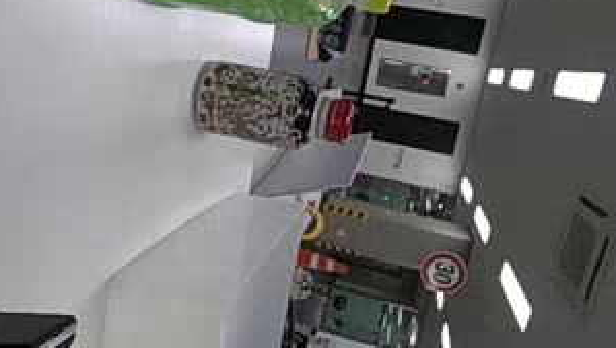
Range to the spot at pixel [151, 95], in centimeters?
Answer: 31.2
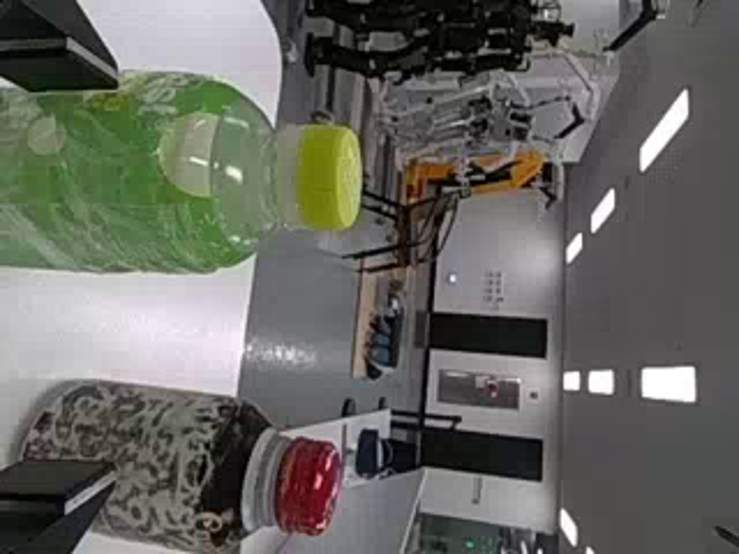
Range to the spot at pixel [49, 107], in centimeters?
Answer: 13.4
